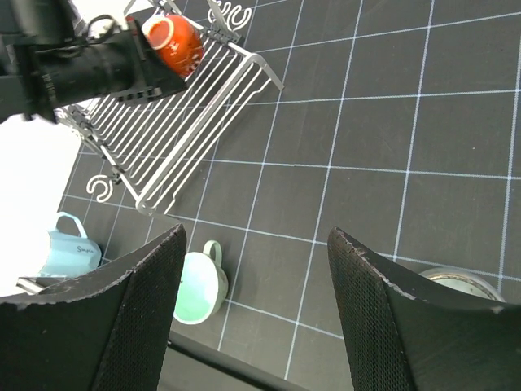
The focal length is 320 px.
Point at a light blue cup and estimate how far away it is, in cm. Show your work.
Location: (75, 256)
Endpoints: (50, 243), (100, 255)
Apparent span = √((100 − 50)² + (255 − 243)²) = 51 px
Physical span ≈ 9.5 cm
Distance = focal length × physical span / apparent span = 320 × 9.5 / 51 = 59.6 cm
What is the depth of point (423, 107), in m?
0.41
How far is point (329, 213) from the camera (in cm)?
43.4
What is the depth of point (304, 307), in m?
0.42
